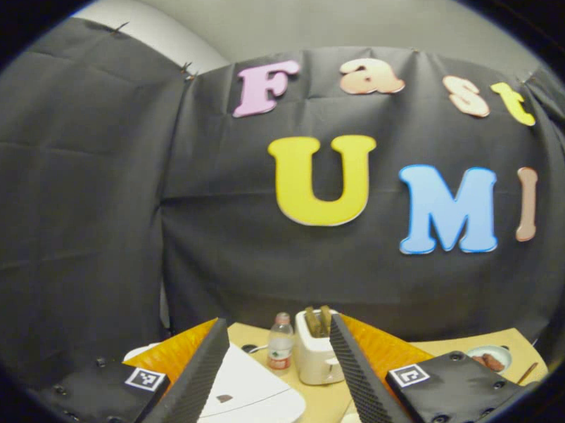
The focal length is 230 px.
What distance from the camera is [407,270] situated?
0.540m

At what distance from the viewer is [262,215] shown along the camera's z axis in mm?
683

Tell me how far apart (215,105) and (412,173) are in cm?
75.4

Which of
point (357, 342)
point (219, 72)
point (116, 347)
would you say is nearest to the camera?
point (357, 342)

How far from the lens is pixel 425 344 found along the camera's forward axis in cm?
49.6

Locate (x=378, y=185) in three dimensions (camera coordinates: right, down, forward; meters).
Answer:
(0.264, -0.083, 0.579)

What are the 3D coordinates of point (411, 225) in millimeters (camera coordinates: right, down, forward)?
(359, 40, 547)

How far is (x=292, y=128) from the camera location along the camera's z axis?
667 mm

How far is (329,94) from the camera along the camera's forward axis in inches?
24.81

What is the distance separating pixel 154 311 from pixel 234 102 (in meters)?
0.939

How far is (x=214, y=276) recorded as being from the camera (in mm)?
711

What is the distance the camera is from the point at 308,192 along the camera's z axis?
2.078 feet

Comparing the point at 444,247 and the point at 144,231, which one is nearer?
the point at 444,247

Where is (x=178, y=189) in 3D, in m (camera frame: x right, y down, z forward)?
(-0.379, -0.097, 0.756)

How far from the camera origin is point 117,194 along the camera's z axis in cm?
58.5

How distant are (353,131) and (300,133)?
164mm

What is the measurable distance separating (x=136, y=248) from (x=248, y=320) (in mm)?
486

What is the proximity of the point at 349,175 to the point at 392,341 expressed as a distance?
555 mm

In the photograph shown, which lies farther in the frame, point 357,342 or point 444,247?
point 444,247

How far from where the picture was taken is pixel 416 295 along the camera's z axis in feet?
1.722

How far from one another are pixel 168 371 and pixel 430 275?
26.18 inches

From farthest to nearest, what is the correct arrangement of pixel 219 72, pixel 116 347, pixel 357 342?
pixel 219 72
pixel 116 347
pixel 357 342
